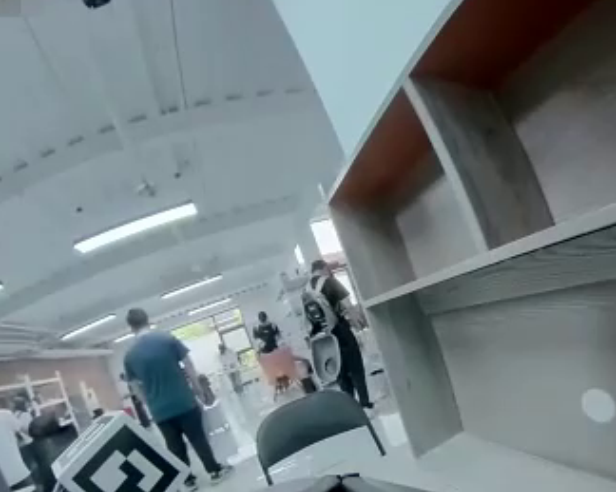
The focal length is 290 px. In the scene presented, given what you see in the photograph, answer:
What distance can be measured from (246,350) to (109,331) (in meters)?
2.21

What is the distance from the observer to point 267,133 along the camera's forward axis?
2.76 m

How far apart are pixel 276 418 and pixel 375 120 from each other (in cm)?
103.1

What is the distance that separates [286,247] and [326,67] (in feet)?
12.63

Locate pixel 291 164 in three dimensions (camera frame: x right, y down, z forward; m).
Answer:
(-0.186, -0.921, 3.315)

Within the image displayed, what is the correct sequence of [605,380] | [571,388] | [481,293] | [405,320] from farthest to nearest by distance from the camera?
[405,320] → [481,293] → [571,388] → [605,380]

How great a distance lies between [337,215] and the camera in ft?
1.91

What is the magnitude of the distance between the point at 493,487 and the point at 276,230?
14.158 feet

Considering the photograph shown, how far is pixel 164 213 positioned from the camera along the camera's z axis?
2.77 metres

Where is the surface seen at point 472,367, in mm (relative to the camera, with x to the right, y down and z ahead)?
(309, 215, 445)

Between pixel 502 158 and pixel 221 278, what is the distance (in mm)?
4359

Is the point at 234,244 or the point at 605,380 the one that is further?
the point at 234,244

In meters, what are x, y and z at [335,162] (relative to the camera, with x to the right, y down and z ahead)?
(0.310, -0.993, 3.449)

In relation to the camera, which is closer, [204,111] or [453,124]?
[453,124]

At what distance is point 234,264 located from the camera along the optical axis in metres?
4.49

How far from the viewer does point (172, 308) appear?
4.13 meters

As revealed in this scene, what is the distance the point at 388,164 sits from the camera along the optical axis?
1.584 ft

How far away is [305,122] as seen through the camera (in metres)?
2.75

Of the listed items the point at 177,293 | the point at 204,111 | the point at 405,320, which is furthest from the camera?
the point at 177,293

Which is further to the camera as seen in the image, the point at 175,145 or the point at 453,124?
the point at 175,145

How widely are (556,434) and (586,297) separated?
23.3cm

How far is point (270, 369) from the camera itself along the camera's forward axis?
12.406 feet

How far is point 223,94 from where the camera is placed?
2185mm
